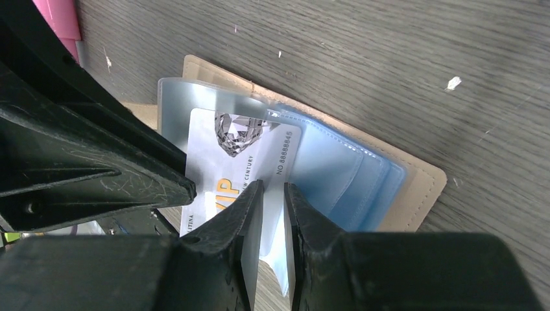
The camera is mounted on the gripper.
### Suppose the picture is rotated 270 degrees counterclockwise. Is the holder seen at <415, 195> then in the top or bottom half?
Bottom.

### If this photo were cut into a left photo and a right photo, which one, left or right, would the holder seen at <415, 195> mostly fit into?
Right.

